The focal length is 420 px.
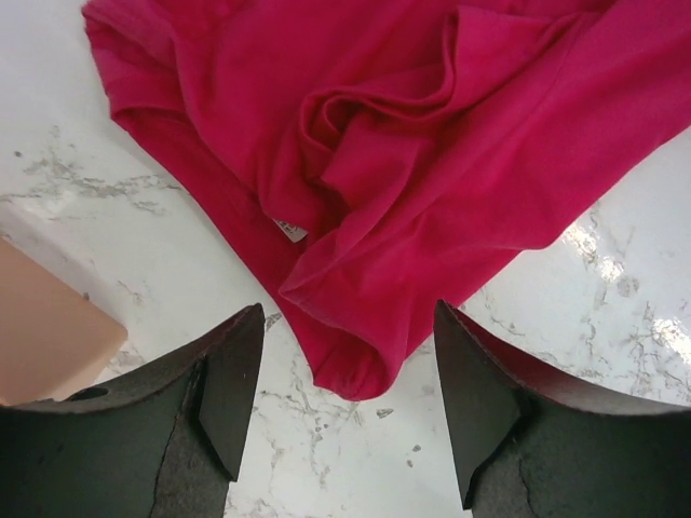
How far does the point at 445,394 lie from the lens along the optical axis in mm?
131

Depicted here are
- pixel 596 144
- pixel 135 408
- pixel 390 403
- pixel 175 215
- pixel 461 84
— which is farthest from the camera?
pixel 390 403

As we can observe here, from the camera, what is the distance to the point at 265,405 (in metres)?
0.266

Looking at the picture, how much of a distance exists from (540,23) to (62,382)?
0.936ft

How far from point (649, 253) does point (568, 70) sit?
4.75 inches

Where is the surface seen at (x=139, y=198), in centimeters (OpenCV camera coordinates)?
(-12.0, -3.6, 23.9)

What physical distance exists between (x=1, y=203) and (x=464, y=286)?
0.269 meters

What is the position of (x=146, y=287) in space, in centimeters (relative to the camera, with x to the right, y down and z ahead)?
(-12.2, 1.6, 25.0)

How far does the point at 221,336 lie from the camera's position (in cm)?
10.9

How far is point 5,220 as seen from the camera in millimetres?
242

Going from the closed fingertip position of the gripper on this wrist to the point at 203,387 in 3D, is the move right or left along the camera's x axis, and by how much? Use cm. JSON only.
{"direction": "left", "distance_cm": 2.9}

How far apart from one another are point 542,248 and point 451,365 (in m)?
0.128

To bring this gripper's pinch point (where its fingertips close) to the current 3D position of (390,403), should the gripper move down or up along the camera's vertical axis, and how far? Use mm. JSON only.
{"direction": "down", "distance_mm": 71}

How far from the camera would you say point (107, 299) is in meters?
0.252

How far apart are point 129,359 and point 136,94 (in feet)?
0.512

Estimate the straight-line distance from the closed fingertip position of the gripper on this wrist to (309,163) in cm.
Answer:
9.8

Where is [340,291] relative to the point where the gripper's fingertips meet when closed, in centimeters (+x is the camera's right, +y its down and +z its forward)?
(-0.4, -0.3, 6.6)

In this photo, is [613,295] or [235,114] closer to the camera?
[235,114]

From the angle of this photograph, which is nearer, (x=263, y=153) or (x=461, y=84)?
(x=461, y=84)

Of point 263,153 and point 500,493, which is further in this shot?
point 263,153

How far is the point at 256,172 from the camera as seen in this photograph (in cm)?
22.0

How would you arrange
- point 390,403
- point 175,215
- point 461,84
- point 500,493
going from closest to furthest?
1. point 500,493
2. point 461,84
3. point 175,215
4. point 390,403

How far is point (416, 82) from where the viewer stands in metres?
0.205

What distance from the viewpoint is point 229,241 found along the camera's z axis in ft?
0.772

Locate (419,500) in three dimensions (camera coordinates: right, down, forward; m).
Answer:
(0.045, 0.160, 0.280)

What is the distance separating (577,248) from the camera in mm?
245

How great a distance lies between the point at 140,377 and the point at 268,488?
232 mm
